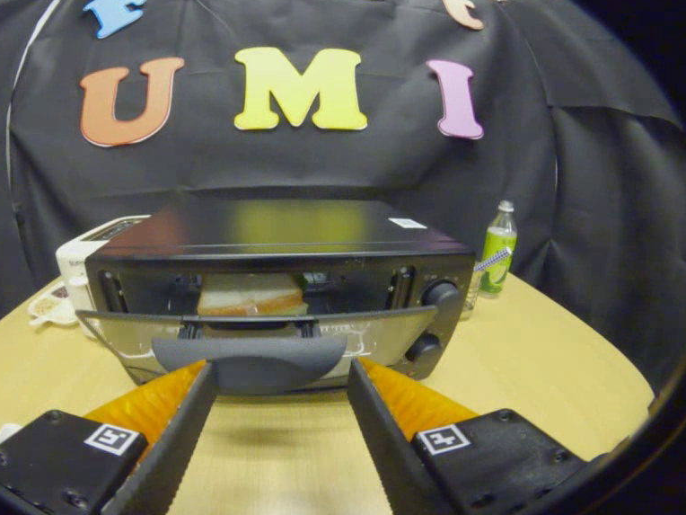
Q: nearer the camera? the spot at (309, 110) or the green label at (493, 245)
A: The green label at (493, 245) is the nearer one.
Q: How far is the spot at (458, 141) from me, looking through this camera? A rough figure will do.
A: The depth is 725 millimeters.
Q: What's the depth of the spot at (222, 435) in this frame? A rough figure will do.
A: Somewhere near 190 millimeters.
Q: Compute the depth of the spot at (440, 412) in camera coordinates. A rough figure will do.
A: About 92 millimeters from the camera.
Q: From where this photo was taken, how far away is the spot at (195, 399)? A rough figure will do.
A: 97 millimeters from the camera.
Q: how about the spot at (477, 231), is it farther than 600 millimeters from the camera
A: yes
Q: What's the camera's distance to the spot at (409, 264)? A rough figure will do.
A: That's 206 millimeters.
